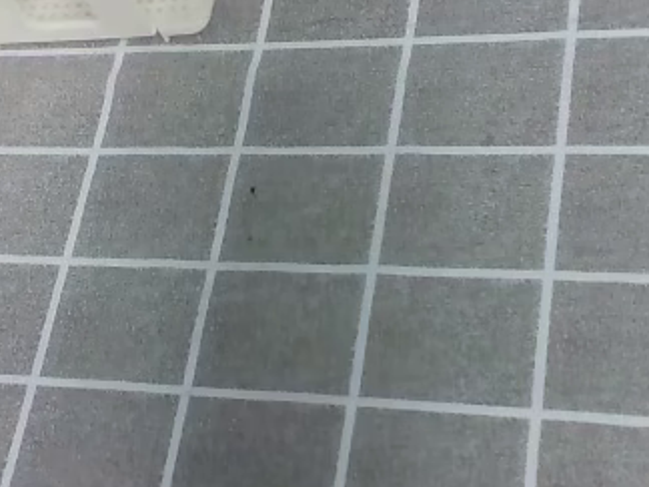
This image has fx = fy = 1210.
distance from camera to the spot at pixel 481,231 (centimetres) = 32.9
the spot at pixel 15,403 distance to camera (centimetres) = 33.8
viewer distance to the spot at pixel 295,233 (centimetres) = 34.3
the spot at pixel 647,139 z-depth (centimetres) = 33.0
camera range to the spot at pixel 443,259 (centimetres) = 32.8
